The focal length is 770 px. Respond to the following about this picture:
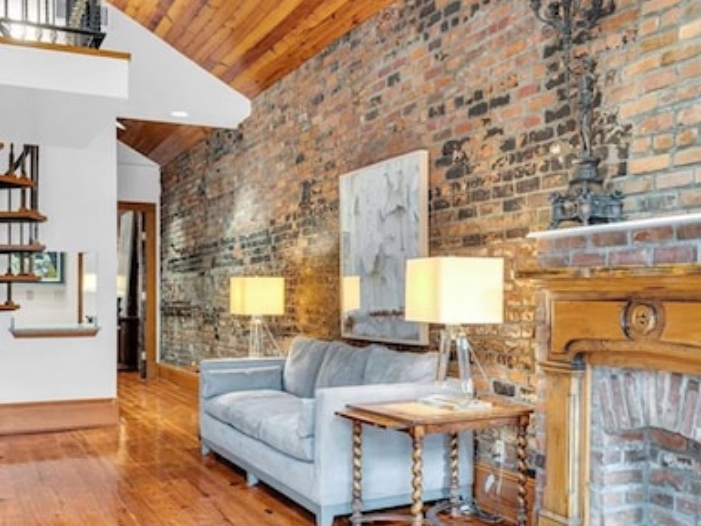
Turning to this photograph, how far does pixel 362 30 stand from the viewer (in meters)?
5.58

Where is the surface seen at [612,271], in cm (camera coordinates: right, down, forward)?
(99, 3, 285)

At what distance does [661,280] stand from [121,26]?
6.18 metres

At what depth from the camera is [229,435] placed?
5087 mm

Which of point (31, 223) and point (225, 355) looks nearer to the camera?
point (31, 223)

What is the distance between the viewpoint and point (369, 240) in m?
5.36

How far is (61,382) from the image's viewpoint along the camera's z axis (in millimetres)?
7038

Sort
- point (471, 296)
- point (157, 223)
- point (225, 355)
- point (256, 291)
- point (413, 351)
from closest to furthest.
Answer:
point (471, 296)
point (413, 351)
point (256, 291)
point (225, 355)
point (157, 223)

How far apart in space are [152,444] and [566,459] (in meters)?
3.95

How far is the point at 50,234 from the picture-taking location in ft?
23.1

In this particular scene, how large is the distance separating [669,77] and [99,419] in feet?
18.9

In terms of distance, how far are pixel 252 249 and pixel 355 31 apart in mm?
2690

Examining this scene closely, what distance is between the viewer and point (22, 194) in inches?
264

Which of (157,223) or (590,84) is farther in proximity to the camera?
(157,223)

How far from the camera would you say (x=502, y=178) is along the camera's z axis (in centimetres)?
405

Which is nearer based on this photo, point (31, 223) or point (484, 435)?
point (484, 435)

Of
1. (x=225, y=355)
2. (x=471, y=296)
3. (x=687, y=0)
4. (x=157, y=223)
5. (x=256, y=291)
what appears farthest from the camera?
(x=157, y=223)

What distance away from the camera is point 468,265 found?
3657mm

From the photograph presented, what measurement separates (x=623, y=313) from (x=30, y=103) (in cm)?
399

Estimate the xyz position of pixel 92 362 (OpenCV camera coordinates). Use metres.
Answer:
(-2.32, 0.90, 7.13)

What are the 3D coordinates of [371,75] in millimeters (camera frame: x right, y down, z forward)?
(153, -1297, 5451)

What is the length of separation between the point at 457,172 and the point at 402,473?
1727mm

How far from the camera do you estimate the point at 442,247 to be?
4.59 meters
